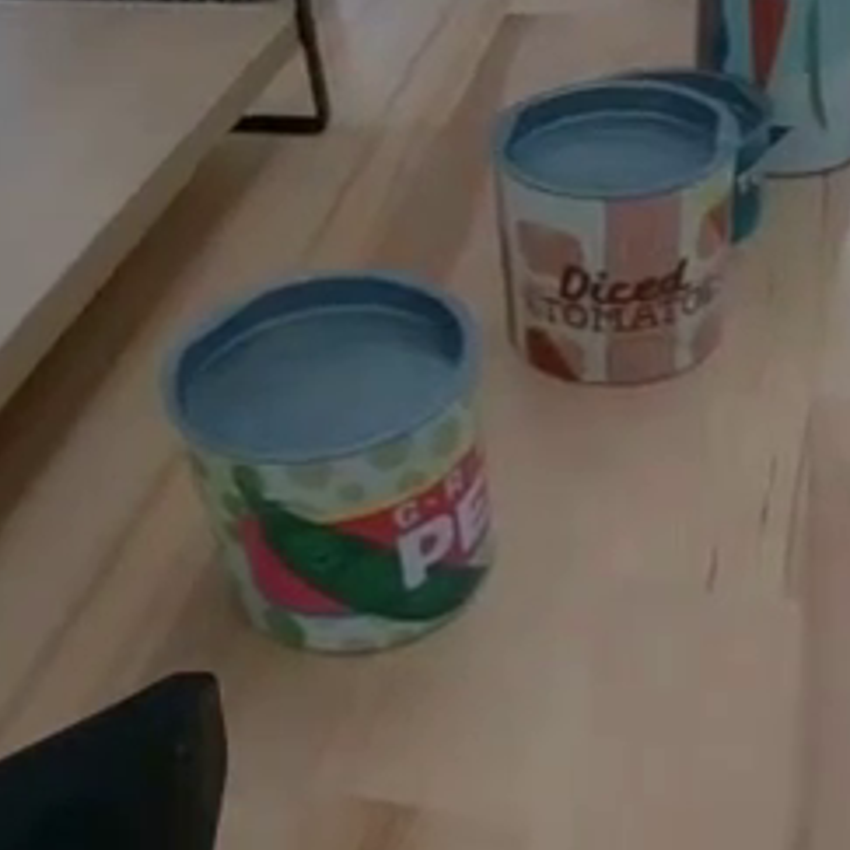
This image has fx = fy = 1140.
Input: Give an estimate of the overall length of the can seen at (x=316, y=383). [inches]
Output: Approx. 3.3 inches.
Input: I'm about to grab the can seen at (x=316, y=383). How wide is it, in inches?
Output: Approx. 2.3 inches.
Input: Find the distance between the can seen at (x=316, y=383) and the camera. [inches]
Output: Approx. 9.5 inches.
